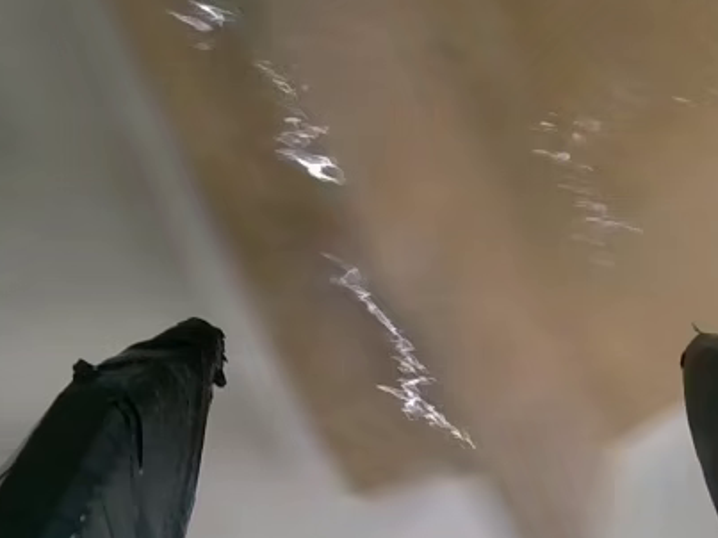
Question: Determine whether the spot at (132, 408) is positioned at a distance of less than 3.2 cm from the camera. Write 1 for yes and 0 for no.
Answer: 0

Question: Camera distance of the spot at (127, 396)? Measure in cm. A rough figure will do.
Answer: About 7 cm.

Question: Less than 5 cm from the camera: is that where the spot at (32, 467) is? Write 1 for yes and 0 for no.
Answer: 0

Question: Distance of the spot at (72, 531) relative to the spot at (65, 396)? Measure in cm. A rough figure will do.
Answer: About 2 cm.

